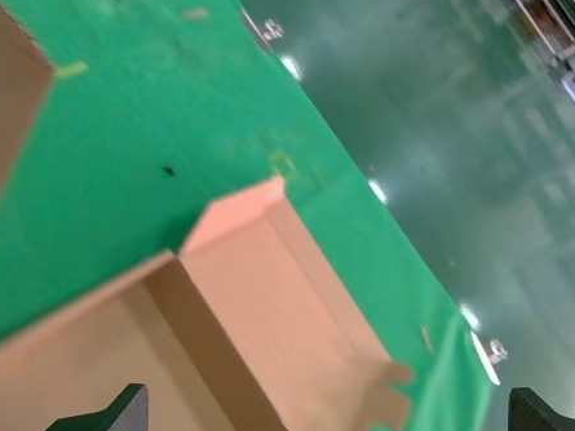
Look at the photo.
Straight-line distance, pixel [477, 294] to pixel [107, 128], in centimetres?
Looks like 198.3cm.
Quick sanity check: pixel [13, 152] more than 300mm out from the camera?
Nope.
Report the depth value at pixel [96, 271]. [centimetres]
About 43.2cm.
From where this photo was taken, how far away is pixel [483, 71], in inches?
Estimated at 144.8in.
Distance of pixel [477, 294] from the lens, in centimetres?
It's roughly 216.5cm from the lens.
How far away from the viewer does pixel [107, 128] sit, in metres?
Depth: 0.500m.
